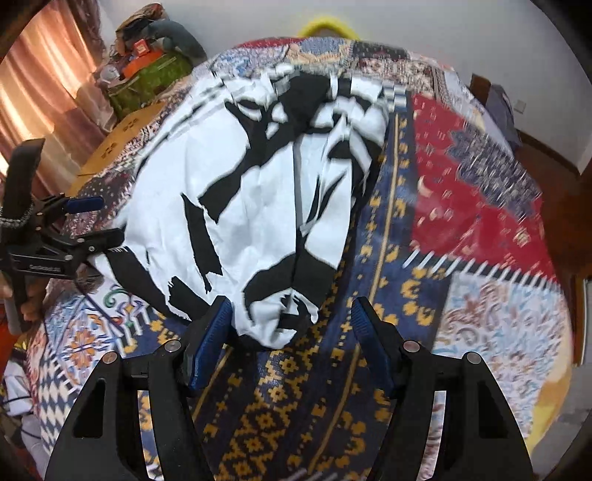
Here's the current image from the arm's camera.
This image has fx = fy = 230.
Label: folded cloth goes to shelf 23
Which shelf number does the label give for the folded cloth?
shelf 23
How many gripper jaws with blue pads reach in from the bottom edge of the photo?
two
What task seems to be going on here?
handling or folding laundry
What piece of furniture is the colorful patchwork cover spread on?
bed
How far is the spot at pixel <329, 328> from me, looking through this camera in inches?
5.2 inches.
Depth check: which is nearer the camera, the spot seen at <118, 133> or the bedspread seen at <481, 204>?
The bedspread.
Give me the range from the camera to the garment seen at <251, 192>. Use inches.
5.1 inches.
